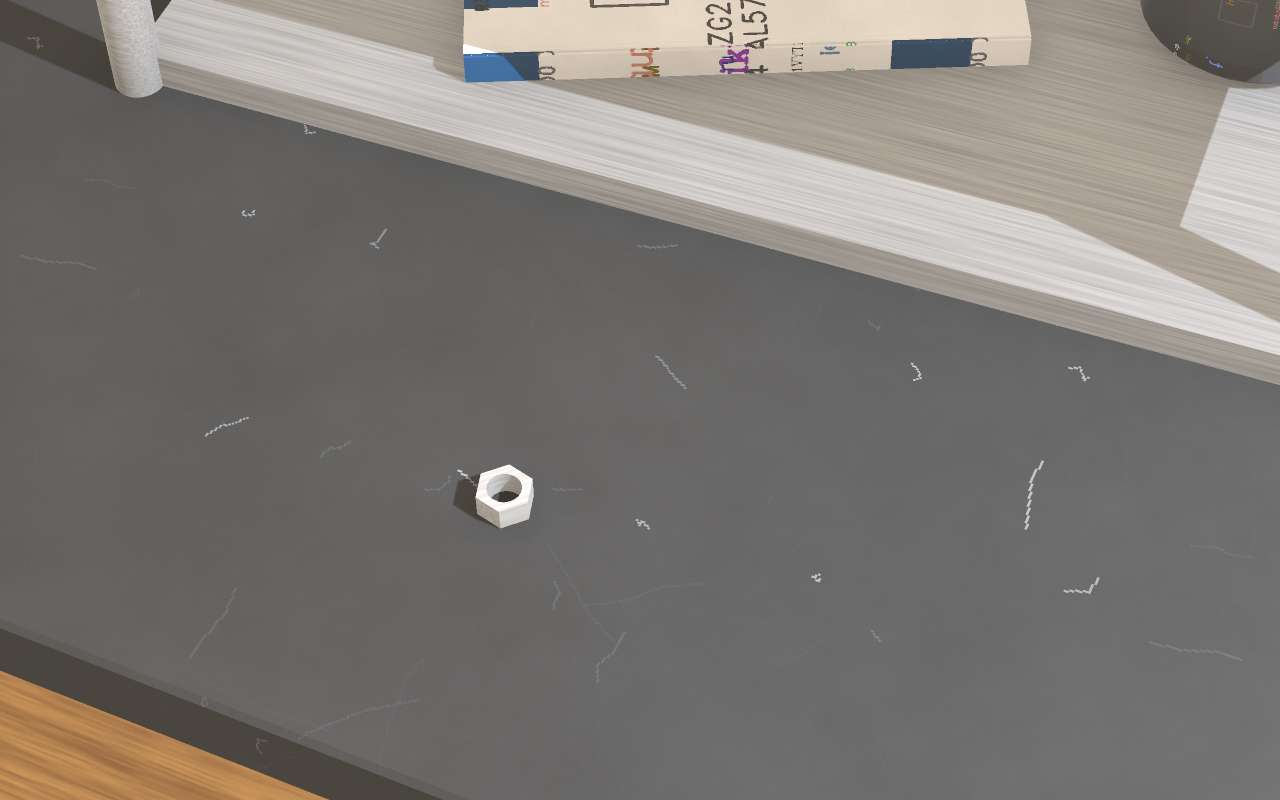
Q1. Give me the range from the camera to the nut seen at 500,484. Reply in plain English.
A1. The depth is 839 millimeters.

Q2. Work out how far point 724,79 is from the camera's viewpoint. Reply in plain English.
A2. Depth: 938 millimeters.

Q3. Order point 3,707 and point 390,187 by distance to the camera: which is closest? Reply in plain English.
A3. Closer: point 390,187

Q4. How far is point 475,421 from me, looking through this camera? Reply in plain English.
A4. Point 475,421 sits about 860 millimeters away.

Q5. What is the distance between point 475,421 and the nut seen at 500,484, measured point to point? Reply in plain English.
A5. Around 30 millimeters, point to point.

